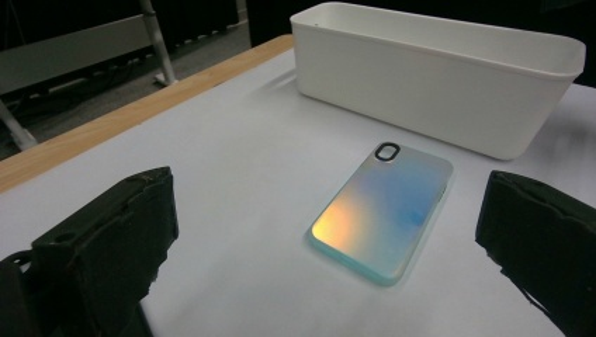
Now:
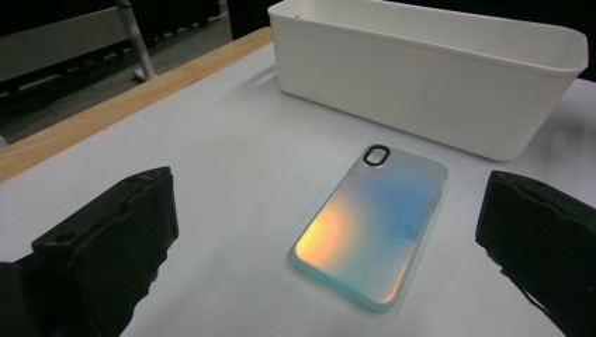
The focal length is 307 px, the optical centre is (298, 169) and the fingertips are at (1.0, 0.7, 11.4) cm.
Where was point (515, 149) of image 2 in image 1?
[517, 149]
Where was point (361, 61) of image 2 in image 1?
[376, 65]
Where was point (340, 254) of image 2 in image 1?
[352, 235]
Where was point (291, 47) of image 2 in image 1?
[311, 52]
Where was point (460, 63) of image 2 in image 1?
[465, 68]
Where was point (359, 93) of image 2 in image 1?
[372, 95]
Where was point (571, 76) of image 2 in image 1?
[567, 80]
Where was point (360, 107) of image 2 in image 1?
[373, 108]
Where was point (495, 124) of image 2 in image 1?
[498, 124]
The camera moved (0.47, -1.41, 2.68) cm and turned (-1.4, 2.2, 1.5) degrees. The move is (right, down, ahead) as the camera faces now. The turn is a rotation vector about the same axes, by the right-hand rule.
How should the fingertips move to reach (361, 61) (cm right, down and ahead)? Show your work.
In image 1: (376, 65)
Lens distortion: small
With the camera's turn undone = (376, 65) rotated by (1.4, -2.2, -1.5) degrees = (361, 56)
Shift in y = 56 - 61 = -5 px, too small to triangulate
Depth: about 28.7 cm
Right of the camera: about 6.0 cm
Down from the camera: about -10.2 cm
Offset = (right, down, depth) - fingertips = (6.0, -10.2, 28.7) - (1.0, 0.7, 11.4) = (5.0, -10.9, 17.3) cm
Would the fingertips close on that exact spot? no
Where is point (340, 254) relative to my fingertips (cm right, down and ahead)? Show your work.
In image 1: (352, 235)
Lens distortion: small
With the camera's turn undone = (352, 235) rotated by (1.4, -2.2, -1.5) degrees = (341, 226)
Shift in y = 226 - 254 = -28 px
Pixels from centre = 226 - 169 = 57 px
Depth = (focal length * move down - pixels from centre * move ahead) / shift = (307 * (-1.41) - 57 * 2.68) / (-28) = (-432.87 - 152.76) / (-28) = -585.63 / (-28) = 20.9 cm
Right of the camera = (x - centre x) * depth / focal length = (340 - 298) * 20.9 / 307 = 2.9 cm
Down from the camera = (y - centre y) * depth / focal length = (254 - 169) * 20.9 / 307 = 5.8 cm
Offset = (right, down, depth) - fingertips = (2.9, 5.8, 20.9) - (1.0, 0.7, 11.4) = (1.9, 5.1, 9.5) cm
Would the fingertips close on that exact spot? no
